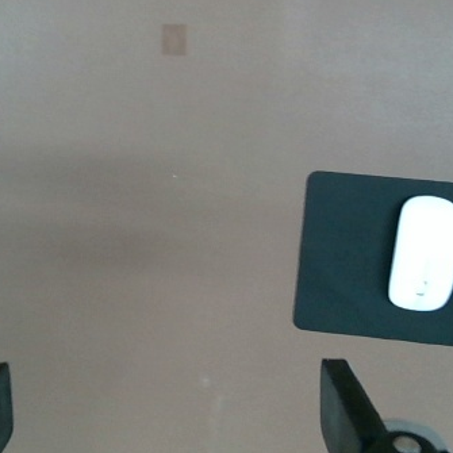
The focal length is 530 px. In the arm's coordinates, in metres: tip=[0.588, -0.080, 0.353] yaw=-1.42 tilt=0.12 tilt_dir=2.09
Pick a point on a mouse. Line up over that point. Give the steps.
Mouse: at (427, 253)
Spot straight below the gripper: (232, 186)
Offset right in the picture ≈ 0.188 m
Offset up in the picture ≈ -0.065 m
Picture right, in the arm's axes = (cos(yaw), sin(yaw)) = (cos(-1.42), sin(-1.42)) = (0.150, -0.989)
Picture up, in the arm's axes = (-sin(yaw), cos(yaw)) = (0.989, 0.150)
Move = offset right × picture right + offset up × picture up = 0.188 × (0.150, -0.989) + (-0.065) × (0.989, 0.150) = (-0.036, -0.196) m
New position = tip + move = (0.588, -0.080) + (-0.036, -0.196) = (0.552, -0.276) m
Distance to move = √((-0.036)² + (-0.196)²) = 0.199 m
Lined up already (within 0.02 m)? 0.199 ≥ 0.02, so no
